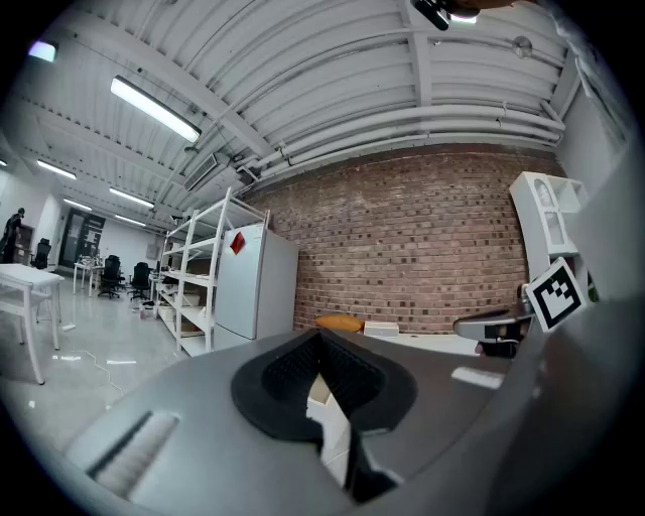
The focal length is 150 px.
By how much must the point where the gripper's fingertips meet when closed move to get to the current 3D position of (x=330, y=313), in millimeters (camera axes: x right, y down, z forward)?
(87, 482, 1227)

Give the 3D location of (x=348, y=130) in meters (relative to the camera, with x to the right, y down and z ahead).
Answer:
(0.274, -1.203, 1.203)

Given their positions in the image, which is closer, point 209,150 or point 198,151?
point 198,151

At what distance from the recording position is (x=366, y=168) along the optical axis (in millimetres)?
1482

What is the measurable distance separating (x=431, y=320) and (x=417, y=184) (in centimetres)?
120.5

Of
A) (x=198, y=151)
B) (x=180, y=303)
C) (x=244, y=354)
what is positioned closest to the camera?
(x=244, y=354)

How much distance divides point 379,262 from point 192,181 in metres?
3.043

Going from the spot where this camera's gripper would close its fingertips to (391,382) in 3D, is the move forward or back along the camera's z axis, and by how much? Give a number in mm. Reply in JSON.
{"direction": "back", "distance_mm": 63}

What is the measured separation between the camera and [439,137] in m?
1.103

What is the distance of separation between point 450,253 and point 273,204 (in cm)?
206.7

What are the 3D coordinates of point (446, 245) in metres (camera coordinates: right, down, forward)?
(1.039, -0.084, 1.029)

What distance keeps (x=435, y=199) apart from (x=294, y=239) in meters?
1.471

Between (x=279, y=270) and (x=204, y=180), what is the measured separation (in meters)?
2.238

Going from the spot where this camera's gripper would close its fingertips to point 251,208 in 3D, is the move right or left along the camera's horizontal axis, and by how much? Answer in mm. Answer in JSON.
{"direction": "left", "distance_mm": 800}

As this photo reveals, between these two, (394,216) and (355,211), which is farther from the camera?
(355,211)

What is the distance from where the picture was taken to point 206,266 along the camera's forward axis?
2463mm

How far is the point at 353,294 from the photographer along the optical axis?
1.286 metres

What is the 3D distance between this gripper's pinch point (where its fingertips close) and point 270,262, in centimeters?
110.4

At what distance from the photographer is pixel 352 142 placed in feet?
4.361

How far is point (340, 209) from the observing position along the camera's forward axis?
4.979ft

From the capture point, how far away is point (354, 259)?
134.8cm

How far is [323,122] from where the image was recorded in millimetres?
1465

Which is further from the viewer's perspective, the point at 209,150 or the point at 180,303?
the point at 209,150

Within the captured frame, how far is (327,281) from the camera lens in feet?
4.649

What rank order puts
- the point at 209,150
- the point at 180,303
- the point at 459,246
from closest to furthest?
the point at 459,246, the point at 180,303, the point at 209,150

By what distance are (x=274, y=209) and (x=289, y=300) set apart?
1.233 meters

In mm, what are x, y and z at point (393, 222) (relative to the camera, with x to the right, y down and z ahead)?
(658, -299, 1260)
